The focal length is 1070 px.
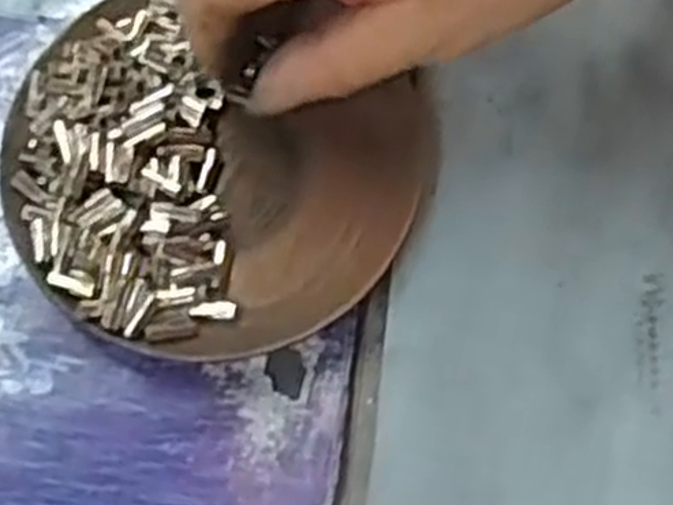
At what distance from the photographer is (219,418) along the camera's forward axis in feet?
0.961

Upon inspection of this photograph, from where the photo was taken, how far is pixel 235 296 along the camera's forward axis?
29.5 centimetres

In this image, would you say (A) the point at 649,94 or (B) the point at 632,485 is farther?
(A) the point at 649,94

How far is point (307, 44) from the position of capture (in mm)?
279

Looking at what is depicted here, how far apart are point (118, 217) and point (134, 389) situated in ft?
0.157

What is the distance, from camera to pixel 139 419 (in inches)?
11.50

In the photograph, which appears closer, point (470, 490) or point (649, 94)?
point (470, 490)

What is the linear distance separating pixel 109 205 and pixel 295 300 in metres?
0.057

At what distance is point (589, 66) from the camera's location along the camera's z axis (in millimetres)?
321

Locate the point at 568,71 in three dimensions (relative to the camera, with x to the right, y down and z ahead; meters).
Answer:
(0.069, -0.054, 0.321)

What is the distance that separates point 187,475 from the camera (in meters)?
0.288

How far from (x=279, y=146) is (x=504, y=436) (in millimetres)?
105

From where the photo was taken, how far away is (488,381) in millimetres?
293

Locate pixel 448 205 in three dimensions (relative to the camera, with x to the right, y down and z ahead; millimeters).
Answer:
(32, -13, 307)

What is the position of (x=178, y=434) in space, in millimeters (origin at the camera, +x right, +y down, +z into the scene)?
(-43, 50, 291)

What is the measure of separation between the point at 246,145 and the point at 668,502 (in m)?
0.151

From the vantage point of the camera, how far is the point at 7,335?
0.977 feet

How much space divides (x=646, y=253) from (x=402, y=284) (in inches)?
2.72

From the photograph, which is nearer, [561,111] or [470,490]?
[470,490]

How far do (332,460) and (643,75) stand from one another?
0.480ft

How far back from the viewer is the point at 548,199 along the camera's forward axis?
30.8 centimetres
